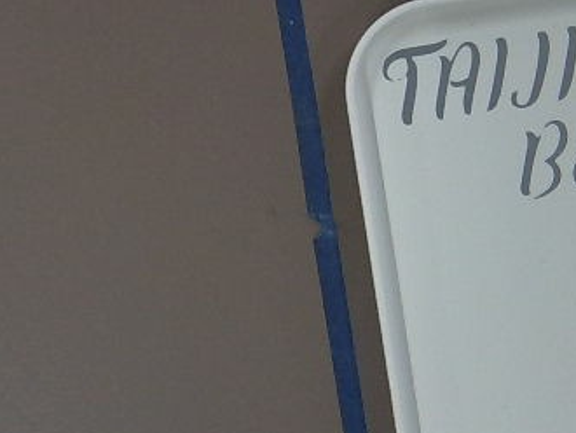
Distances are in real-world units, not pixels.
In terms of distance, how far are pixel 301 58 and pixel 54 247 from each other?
12.8cm

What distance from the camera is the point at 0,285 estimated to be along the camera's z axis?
1.102ft

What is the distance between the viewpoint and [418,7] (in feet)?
1.04

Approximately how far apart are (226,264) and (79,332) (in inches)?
2.69

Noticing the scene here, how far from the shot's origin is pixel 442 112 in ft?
1.08

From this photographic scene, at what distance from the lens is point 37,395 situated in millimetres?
344

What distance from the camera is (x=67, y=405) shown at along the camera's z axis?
346 mm

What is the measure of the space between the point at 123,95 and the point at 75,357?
0.368 feet

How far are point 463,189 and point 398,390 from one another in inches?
3.40

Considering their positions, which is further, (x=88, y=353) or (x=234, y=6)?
(x=88, y=353)

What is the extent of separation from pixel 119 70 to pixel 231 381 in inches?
5.41

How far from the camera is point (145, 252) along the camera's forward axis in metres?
0.34

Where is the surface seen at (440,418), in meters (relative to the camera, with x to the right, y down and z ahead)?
(0.062, 0.082, 0.350)

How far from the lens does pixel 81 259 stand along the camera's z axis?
336mm

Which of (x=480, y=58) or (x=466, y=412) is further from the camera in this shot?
(x=466, y=412)

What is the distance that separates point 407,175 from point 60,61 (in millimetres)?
149

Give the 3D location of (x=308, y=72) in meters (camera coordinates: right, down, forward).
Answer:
(0.008, -0.058, 0.327)

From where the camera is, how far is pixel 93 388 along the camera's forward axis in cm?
34.5

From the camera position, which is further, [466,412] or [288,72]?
[466,412]

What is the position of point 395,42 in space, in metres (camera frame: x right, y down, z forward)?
(0.043, -0.069, 0.324)

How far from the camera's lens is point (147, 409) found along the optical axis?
1.140ft
